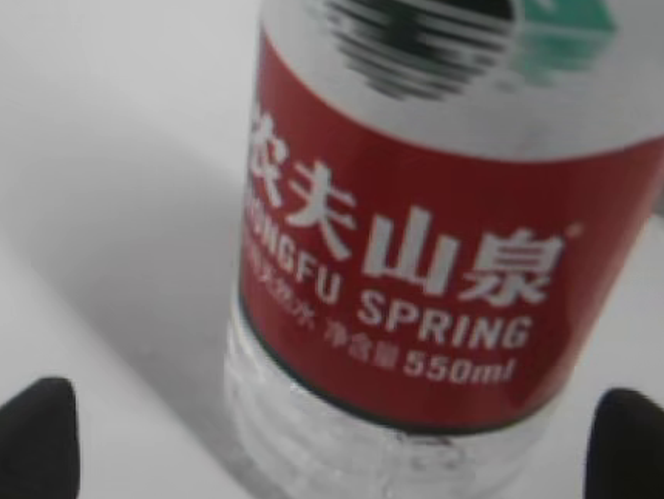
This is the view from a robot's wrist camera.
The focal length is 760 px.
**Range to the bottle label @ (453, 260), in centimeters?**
Its depth is about 9.3 cm.

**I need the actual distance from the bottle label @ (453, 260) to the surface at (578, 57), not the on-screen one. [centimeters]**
Roughly 2.9 cm.

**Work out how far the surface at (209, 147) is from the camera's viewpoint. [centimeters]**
I'd estimate 22.9 cm.

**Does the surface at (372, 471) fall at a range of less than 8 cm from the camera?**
no

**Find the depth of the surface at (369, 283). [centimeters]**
Around 9.9 cm.

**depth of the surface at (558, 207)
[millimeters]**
It's roughly 88 mm from the lens.

